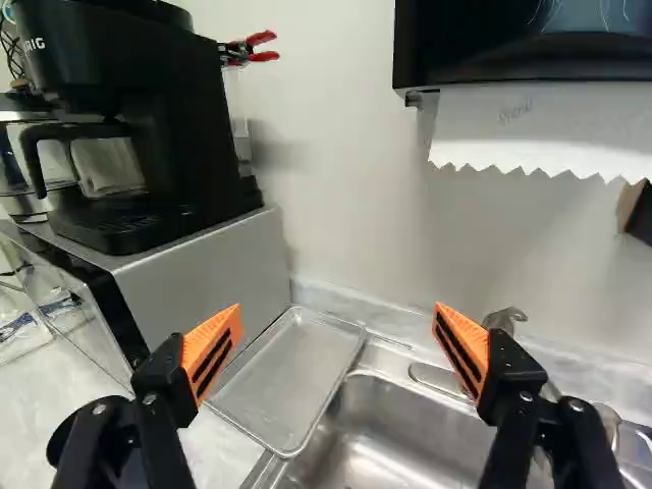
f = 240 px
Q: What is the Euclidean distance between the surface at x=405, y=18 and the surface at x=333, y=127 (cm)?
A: 28.9 centimetres
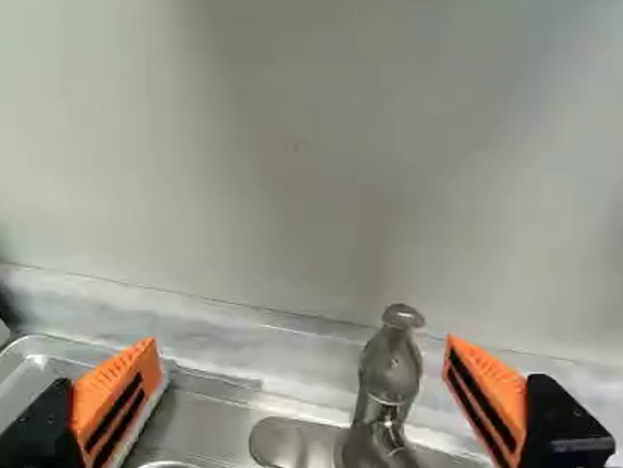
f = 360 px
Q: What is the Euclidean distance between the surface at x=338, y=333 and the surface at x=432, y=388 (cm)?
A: 12.4 centimetres
